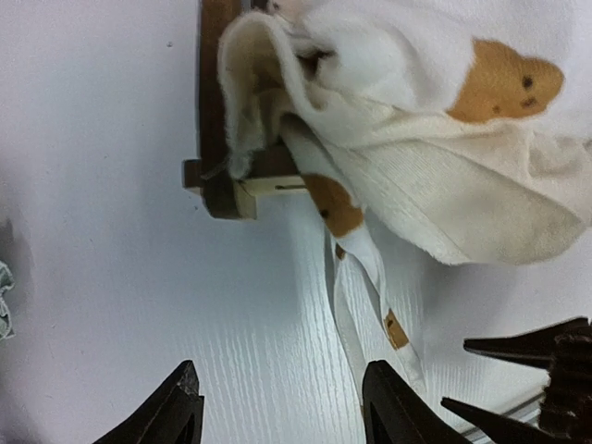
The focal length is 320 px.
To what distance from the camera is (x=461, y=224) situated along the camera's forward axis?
0.325ft

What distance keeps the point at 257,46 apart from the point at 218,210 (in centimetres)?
4.5

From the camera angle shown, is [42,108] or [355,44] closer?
[355,44]

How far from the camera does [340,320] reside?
0.189m

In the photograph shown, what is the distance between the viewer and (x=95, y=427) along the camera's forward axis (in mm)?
176

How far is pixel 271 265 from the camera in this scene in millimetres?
188

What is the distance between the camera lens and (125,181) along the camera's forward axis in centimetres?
18.4

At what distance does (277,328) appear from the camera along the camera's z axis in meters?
0.187

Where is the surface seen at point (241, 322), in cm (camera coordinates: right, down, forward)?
(-2.8, 6.5, 18.6)

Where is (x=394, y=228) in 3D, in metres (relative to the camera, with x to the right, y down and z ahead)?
(0.035, 0.004, 0.097)

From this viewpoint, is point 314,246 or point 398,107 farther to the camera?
point 314,246

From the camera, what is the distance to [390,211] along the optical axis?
3.58 inches

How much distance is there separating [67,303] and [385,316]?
0.716 feet

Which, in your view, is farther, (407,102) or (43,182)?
(43,182)

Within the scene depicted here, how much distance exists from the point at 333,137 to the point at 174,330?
0.166 meters

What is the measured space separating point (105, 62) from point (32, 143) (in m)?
0.083

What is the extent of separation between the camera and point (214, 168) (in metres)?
0.079
